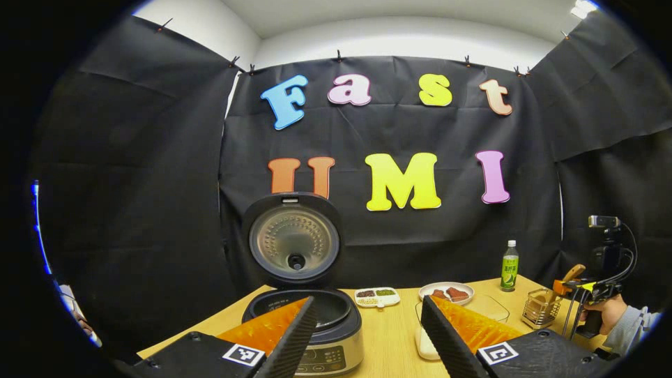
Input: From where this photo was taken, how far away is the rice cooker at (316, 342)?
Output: ~254 mm.
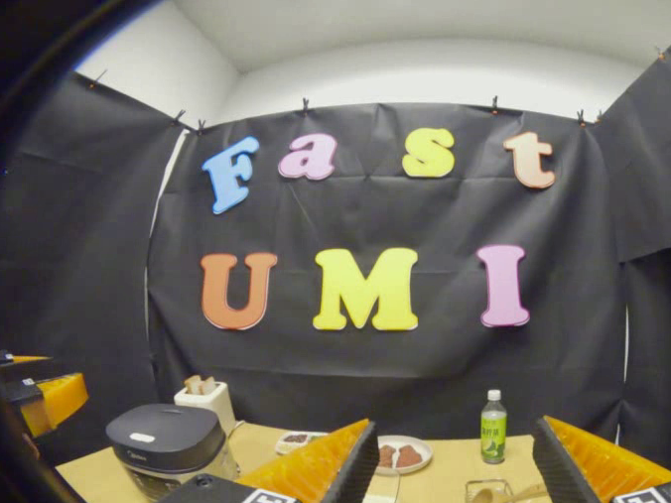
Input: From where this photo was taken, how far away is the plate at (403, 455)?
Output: ~621 mm.
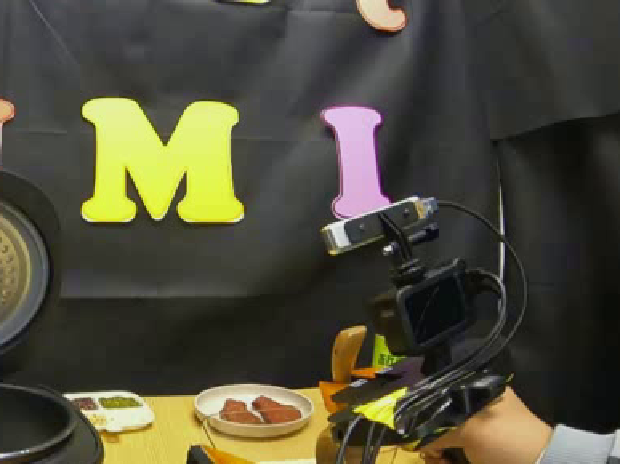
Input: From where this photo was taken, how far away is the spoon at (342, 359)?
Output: ~474 mm.
